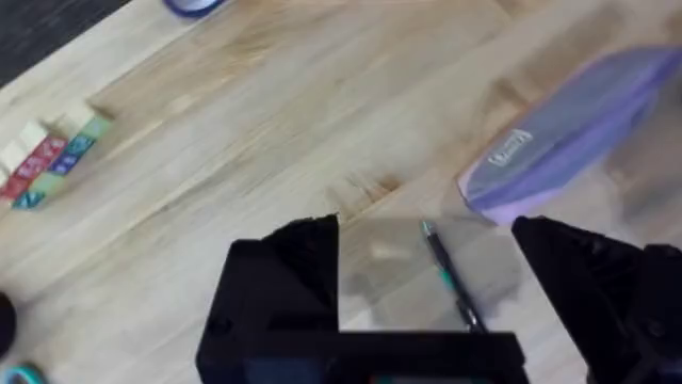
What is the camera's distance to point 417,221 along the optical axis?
0.42 m

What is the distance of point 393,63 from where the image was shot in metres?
0.46

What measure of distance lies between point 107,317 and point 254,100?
311 millimetres

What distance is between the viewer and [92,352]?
457 mm

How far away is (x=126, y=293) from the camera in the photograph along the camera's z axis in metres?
0.46

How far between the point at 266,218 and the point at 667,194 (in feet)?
1.38

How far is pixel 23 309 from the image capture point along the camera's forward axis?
47.7 cm

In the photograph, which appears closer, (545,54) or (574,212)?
(574,212)

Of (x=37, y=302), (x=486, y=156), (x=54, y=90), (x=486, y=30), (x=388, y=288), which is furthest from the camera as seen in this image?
(x=54, y=90)

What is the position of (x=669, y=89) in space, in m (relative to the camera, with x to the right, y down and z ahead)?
(0.350, -0.113, 0.409)

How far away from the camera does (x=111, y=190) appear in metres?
0.48

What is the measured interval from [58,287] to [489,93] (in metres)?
0.56

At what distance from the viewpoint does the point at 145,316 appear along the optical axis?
1.487ft

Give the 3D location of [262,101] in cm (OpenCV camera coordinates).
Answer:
(-9.1, -11.4, 47.1)

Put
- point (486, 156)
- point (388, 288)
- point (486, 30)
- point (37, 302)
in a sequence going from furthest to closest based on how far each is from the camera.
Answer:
point (37, 302) > point (486, 30) > point (388, 288) > point (486, 156)

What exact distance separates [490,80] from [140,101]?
0.43 meters

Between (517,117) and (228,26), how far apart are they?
36.6 centimetres

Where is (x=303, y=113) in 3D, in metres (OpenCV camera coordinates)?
(-0.041, -0.098, 0.461)

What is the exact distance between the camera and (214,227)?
0.46 m

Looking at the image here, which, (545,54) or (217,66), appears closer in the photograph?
(545,54)

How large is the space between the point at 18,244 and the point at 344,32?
0.49 metres

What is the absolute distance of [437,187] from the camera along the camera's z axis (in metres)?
0.43

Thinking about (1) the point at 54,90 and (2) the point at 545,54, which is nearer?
(2) the point at 545,54
